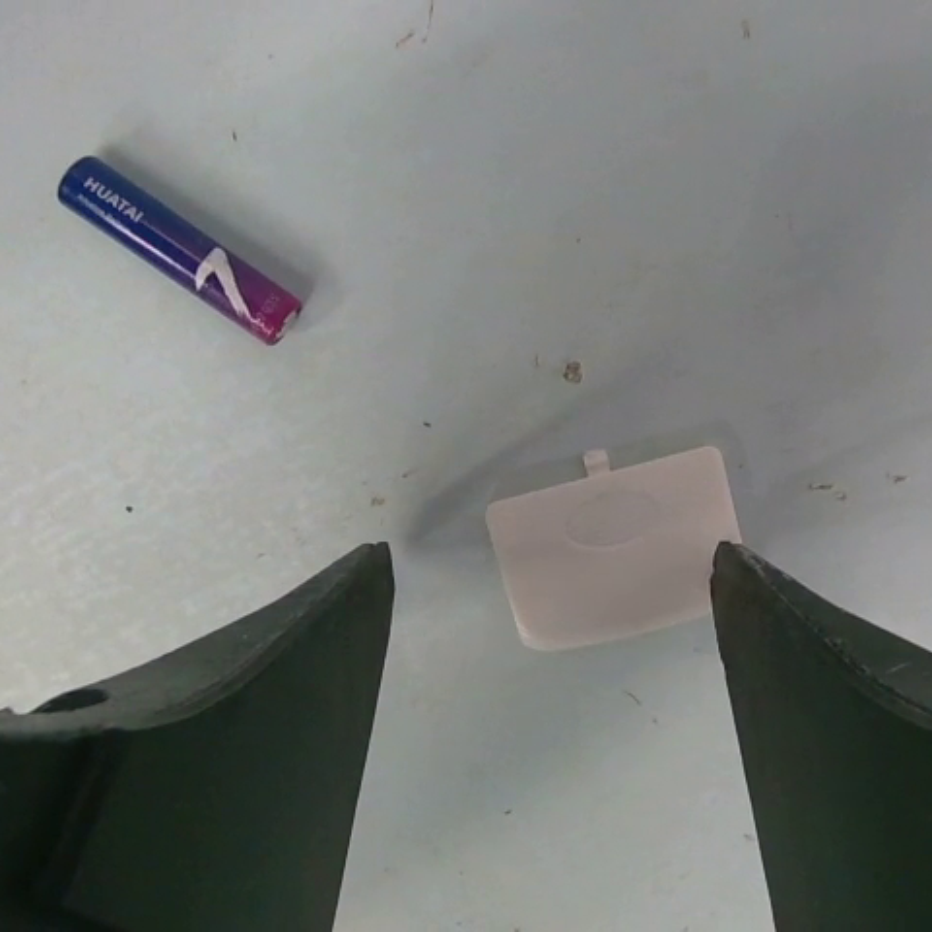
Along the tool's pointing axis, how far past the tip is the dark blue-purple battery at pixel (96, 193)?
3.7 cm
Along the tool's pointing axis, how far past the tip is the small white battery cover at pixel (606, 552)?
0.7 cm
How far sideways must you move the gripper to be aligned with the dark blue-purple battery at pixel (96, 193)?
left 7.8 cm
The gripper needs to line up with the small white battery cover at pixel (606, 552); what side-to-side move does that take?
right 1.2 cm
